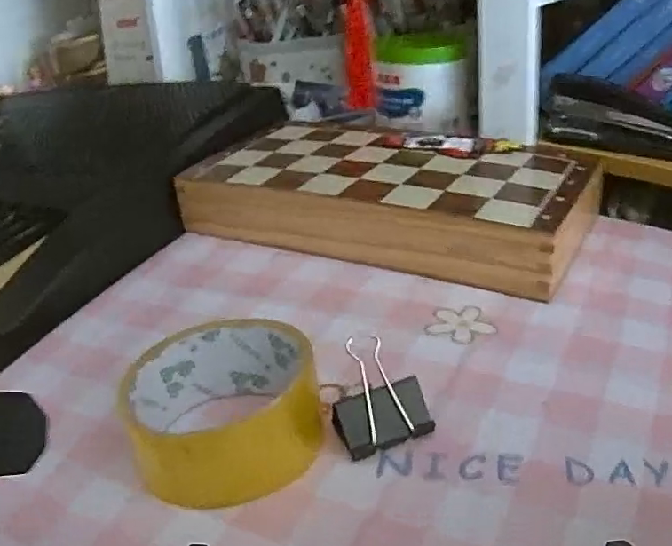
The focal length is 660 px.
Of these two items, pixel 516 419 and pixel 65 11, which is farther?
pixel 65 11

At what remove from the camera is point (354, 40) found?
54.1cm

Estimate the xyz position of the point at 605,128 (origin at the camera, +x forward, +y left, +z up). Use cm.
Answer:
(49.4, -21.1, 12.3)

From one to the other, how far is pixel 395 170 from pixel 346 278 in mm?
88

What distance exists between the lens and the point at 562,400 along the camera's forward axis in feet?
1.001

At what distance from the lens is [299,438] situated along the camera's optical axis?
0.275 metres

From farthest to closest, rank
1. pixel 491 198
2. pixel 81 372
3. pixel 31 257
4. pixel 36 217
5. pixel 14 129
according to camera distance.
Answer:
pixel 14 129, pixel 36 217, pixel 31 257, pixel 491 198, pixel 81 372

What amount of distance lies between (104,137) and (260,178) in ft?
0.760

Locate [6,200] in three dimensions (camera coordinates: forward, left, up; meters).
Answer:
(0.585, 0.317, 0.081)

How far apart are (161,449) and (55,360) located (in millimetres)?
165

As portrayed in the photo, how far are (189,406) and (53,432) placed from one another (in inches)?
3.10

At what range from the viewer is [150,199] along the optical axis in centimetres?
49.8

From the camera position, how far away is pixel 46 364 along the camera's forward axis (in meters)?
0.381

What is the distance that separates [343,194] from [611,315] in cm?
18.2

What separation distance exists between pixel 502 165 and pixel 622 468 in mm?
248

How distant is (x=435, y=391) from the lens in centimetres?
32.0

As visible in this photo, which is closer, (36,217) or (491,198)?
(491,198)

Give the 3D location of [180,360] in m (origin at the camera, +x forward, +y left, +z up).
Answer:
(0.314, 0.076, -0.040)

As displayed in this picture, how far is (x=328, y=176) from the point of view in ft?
1.503

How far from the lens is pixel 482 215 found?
382mm

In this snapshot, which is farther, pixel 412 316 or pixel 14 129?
pixel 14 129

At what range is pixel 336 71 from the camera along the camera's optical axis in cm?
73.7

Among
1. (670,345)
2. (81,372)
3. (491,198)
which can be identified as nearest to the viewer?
(670,345)
